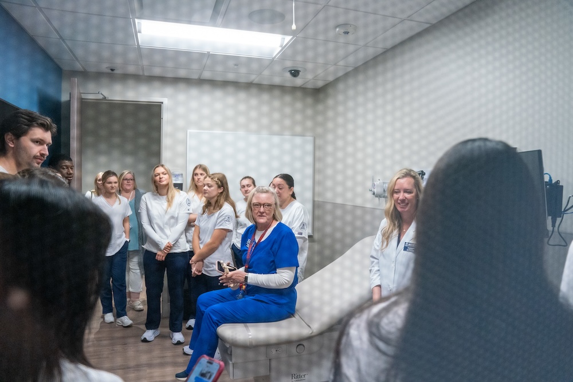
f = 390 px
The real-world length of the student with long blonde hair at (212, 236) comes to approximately 1.51 m.
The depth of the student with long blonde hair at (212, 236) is 3.27 m.
